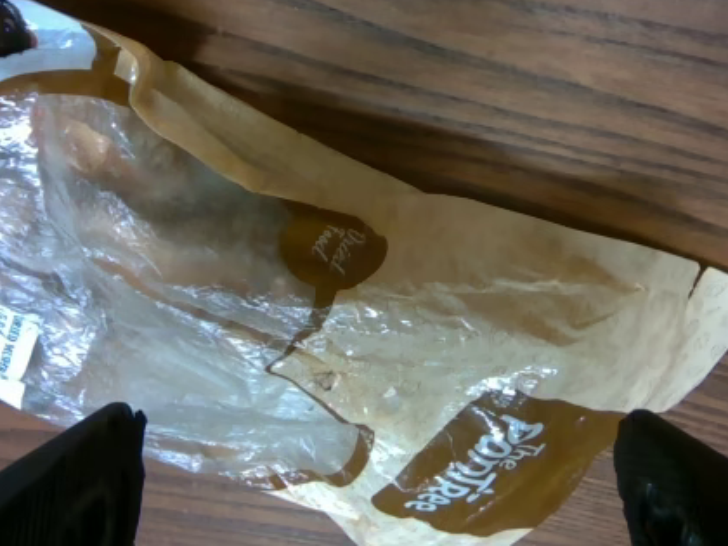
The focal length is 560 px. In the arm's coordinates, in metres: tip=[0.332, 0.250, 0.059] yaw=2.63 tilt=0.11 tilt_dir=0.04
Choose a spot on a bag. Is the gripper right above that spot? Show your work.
Bag: pixel (385, 347)
Where the gripper would land: (406, 331)
Offset right in the picture ≈ -0.005 m
Offset up in the picture ≈ -0.005 m
Picture right, in the arm's axes = (cos(yaw), sin(yaw)) = (cos(2.63), sin(2.63)) = (-0.872, 0.490)
Picture up, in the arm's axes = (-sin(yaw), cos(yaw)) = (-0.490, -0.872)
Move = offset right * picture right + offset up * picture up = -0.005 * (-0.872, 0.490) + (-0.005) * (-0.490, -0.872) = (0.007, 0.002) m
Target = tip + move = (0.332, 0.250) + (0.007, 0.002) = (0.339, 0.252) m
Distance to move = sqrt(0.007^2 + 0.002^2) = 0.007 m
Lined up (within 0.02 m)? 0.007 < 0.02, so yes
